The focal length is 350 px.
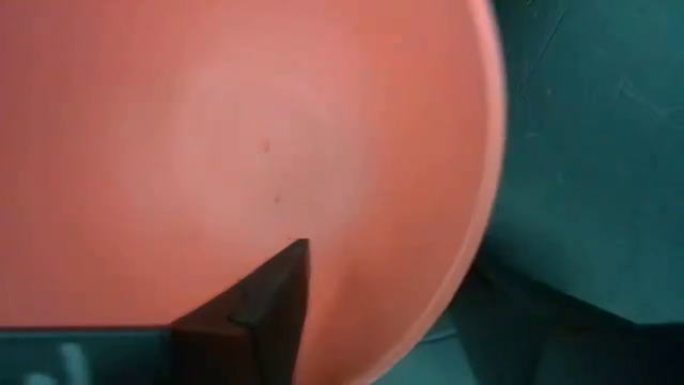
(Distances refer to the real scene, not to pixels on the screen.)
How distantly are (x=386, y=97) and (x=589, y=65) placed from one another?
0.273 feet

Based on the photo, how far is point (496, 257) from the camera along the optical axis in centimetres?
13.2

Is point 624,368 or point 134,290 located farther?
point 134,290

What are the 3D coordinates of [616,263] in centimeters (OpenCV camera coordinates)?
(9.9, 2.4, 12.5)

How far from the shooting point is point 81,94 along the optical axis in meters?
0.127

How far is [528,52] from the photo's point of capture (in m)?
0.130

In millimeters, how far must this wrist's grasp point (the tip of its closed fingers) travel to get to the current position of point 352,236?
11

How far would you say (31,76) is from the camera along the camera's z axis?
0.119 m

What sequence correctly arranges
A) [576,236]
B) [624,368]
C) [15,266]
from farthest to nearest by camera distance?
[576,236], [15,266], [624,368]

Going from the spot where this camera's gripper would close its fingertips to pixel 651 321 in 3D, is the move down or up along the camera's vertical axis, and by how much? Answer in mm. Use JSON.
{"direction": "down", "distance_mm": 25}

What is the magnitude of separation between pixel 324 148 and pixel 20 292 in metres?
0.105

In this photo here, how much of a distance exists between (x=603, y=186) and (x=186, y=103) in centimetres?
16.1

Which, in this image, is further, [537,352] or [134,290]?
[134,290]

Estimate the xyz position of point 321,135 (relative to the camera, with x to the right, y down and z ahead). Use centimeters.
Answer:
(-0.8, -2.2, 12.4)

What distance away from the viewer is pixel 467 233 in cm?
7.8

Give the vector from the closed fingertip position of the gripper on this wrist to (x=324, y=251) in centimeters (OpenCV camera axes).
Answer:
(-1.7, 0.0, 1.0)

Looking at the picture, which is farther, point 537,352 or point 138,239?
point 138,239

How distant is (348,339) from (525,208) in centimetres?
8.5

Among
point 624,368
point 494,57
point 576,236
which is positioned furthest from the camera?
point 576,236

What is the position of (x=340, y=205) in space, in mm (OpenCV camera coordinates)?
(-1, 3, 120)

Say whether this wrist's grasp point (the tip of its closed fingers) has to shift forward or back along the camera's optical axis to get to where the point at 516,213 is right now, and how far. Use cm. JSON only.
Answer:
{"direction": "forward", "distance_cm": 2.2}

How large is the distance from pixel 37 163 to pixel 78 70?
0.037m

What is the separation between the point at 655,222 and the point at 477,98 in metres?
0.100

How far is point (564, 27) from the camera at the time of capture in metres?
0.128

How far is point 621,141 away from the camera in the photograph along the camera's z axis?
0.125 meters

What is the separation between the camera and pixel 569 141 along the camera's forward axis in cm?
12.9

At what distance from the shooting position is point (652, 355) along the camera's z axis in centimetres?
4.1
